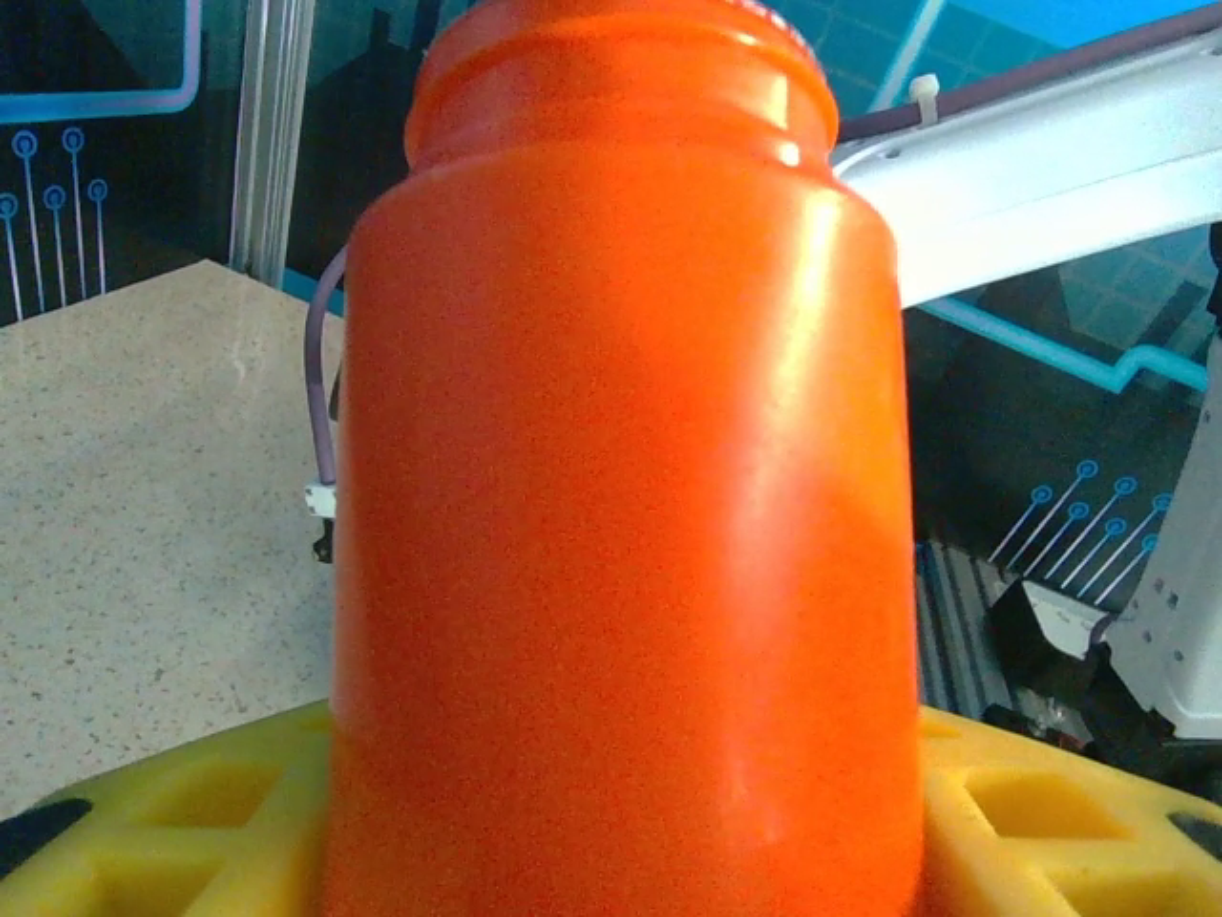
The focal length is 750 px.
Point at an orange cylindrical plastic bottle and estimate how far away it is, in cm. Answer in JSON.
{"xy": [625, 669], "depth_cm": 4.6}
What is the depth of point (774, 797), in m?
0.048
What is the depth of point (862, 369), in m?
0.055
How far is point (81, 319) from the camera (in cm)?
56.5
